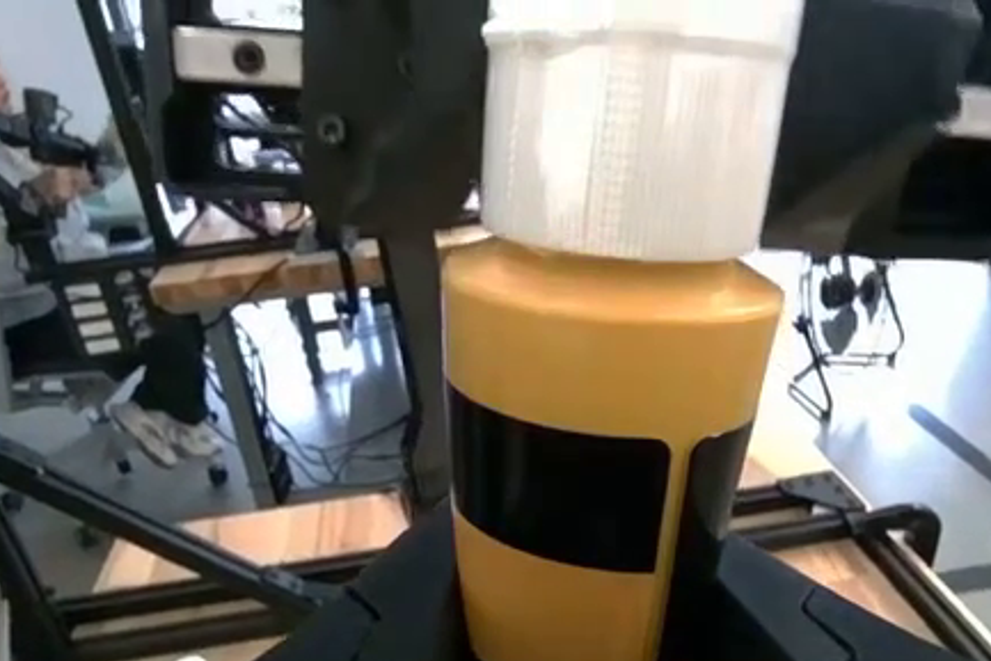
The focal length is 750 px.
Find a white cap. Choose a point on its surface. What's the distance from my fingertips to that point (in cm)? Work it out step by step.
Where the fingertips would meet: at (574, 530), depth ≈ 10.9 cm
White cap: at (635, 88), depth ≈ 5.8 cm
Forward = object depth - fingertip depth = 5.8 - 10.9 = -5.1 cm
Right of the fingertips ≈ 0.0 cm
Down from the fingertips ≈ -4.3 cm
Total distance = sqrt(forward^2 + right^2 + down^2) = sqrt((-5.1)^2 + 0.0^2 + (-4.3)^2) = 6.7 cm
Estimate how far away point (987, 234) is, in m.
0.158
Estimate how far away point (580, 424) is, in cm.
6.7
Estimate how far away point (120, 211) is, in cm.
169.6
